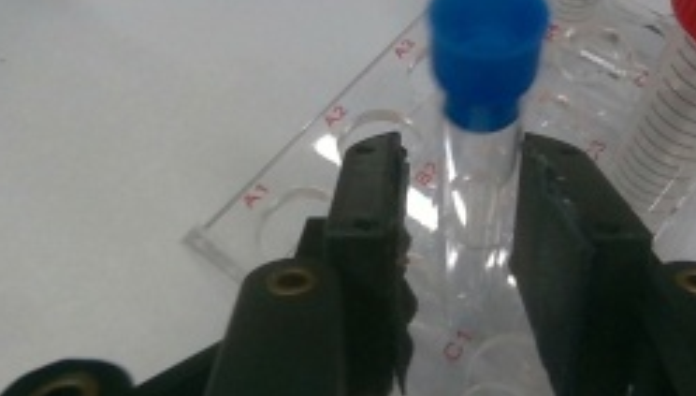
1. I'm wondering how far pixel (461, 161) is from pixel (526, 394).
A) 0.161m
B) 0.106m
B)
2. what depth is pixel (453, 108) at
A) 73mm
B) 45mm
A)
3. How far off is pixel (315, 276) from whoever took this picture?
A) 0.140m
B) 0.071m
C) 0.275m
B)
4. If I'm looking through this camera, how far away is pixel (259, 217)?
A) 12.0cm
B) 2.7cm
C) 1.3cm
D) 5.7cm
A)
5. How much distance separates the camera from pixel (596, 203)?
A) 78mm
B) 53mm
A)
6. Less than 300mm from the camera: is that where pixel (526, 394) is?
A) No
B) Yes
B)
